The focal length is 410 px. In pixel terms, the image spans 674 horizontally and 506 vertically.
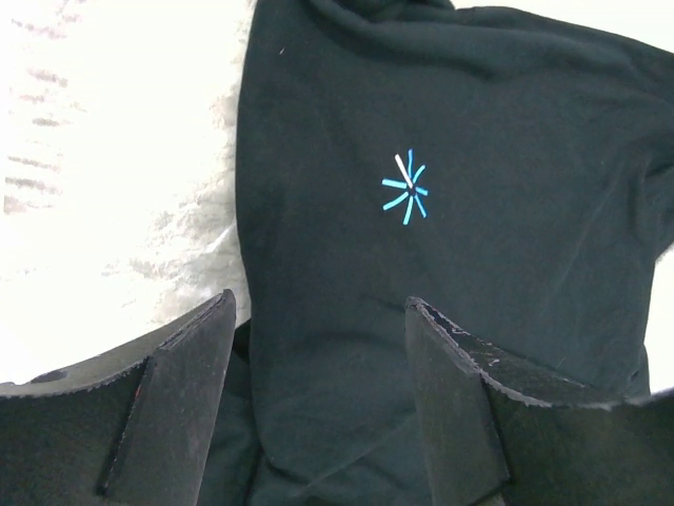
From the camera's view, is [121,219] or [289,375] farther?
[289,375]

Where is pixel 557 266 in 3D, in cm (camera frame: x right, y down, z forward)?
(22.2, 1.0, 40.9)

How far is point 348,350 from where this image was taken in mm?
308

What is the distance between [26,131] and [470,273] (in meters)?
0.319

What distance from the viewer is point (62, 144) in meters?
0.212

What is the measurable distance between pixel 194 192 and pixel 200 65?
73 millimetres

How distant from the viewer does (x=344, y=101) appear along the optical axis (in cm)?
27.5

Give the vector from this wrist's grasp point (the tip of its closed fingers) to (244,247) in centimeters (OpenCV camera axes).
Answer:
(-5.1, -2.3, 10.9)

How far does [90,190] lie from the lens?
0.221 metres

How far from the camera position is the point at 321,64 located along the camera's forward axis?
26.1 cm

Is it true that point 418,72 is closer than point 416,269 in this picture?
Yes

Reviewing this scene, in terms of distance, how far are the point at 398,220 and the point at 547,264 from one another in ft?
0.614

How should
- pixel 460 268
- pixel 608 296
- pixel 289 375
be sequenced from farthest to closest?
pixel 608 296
pixel 460 268
pixel 289 375

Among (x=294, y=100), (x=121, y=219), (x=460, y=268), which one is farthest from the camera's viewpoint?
(x=460, y=268)

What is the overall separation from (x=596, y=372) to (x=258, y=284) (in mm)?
416

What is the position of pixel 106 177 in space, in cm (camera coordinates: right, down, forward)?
(-12.5, -4.3, 22.3)

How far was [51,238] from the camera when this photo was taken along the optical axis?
0.707ft

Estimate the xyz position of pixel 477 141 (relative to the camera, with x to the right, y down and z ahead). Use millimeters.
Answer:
(115, -92, 332)

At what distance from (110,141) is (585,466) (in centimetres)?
24.6

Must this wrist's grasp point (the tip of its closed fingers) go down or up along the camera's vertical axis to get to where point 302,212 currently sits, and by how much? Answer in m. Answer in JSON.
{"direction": "up", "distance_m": 0.046}

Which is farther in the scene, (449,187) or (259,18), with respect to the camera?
(449,187)

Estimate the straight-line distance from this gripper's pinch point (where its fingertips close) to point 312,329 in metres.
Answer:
0.146

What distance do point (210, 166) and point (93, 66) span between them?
76 mm

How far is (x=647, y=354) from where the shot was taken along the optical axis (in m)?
0.517

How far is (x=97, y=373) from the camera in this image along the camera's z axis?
77 millimetres

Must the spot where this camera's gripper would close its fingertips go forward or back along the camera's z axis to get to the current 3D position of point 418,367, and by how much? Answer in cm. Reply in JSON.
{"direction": "back", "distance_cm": 2.3}

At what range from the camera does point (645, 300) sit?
49.3cm
